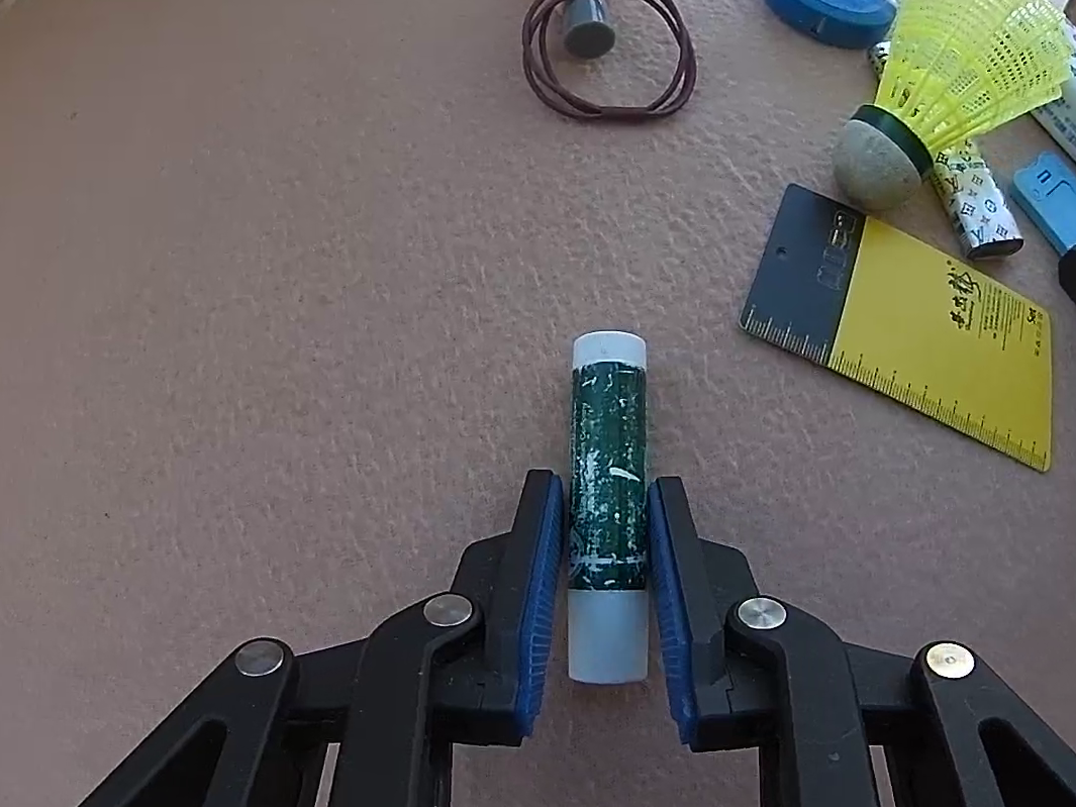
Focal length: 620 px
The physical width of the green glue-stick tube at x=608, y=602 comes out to 0.014 m.
